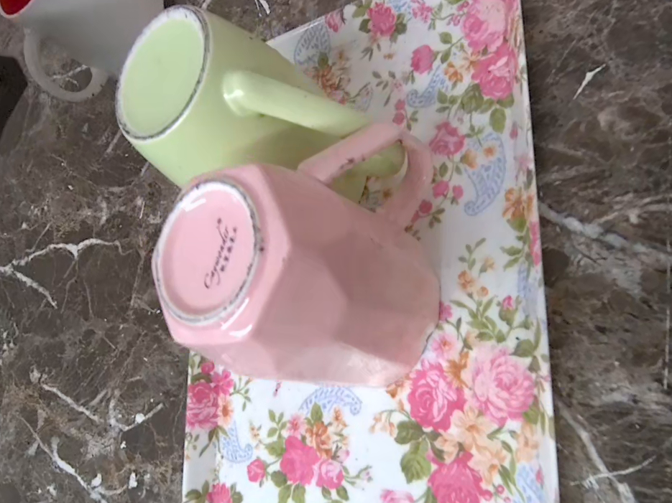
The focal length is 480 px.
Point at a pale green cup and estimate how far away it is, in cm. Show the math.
Pixel: (217, 105)
Edge pixels: (178, 184), (275, 50)
Apparent size = sqrt((275 - 178)**2 + (184 - 50)**2) = 165 px
Actual size ~ 6.9 cm
Depth = focal length * actual size / apparent size = 480 * 6.9 / 165 = 20.1 cm
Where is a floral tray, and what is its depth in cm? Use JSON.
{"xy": [389, 493], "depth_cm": 24.1}
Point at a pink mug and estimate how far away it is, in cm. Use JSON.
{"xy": [299, 287], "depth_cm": 15.6}
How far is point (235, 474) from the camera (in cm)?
28.7
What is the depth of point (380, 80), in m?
0.278
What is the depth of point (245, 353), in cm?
16.2
